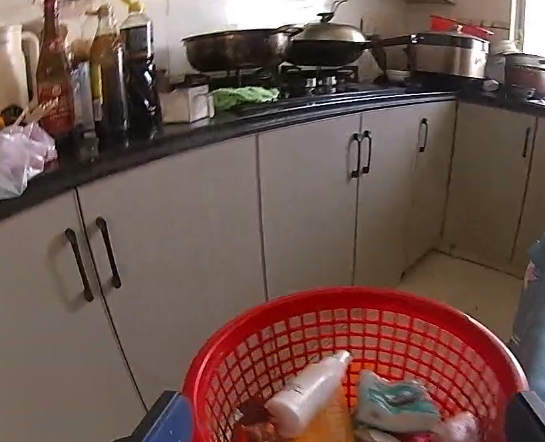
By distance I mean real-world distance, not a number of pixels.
**Question:** Measure the straight-line distance from the spot at (520, 34) to the spot at (462, 108).
**Answer:** 2.6 ft

**Question:** Give me the range from the camera to the spot at (245, 319).
**Answer:** 0.9 ft

**Question:** Estimate the distance that separates the spot at (316, 414) and the spot at (456, 11).
**Answer:** 7.7 ft

